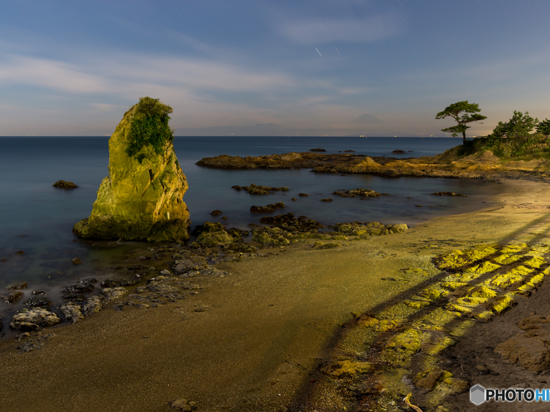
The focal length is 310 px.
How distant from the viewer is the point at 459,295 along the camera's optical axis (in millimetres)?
9781

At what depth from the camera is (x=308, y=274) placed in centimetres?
1267

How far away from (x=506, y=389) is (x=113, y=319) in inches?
389

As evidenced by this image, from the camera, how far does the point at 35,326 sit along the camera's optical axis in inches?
364

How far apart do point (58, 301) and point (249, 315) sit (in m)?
7.50

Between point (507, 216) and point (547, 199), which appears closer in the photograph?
point (507, 216)

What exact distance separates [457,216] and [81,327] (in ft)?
87.1

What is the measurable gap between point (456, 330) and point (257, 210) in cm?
2149

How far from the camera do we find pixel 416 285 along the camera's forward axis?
11.0 metres

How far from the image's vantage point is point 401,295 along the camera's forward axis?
10223 millimetres

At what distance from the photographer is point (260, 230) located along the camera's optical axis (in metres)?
20.6

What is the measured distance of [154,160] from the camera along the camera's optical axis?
2020 cm

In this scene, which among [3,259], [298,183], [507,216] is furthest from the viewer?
[298,183]

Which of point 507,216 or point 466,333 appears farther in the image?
point 507,216

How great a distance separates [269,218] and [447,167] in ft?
149

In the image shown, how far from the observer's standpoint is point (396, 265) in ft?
42.7

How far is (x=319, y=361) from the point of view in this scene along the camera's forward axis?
733 cm

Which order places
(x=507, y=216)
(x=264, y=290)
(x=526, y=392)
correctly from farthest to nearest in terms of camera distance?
(x=507, y=216)
(x=264, y=290)
(x=526, y=392)

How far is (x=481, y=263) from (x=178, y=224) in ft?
52.6

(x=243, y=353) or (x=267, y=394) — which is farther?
(x=243, y=353)

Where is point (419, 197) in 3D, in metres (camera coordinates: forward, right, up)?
(36.81, 16.84, 0.98)

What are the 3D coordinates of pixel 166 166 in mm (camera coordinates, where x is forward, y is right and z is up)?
(21461, -7556, 2766)

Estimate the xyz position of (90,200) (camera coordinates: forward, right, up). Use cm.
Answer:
(3113, -1874, 55)
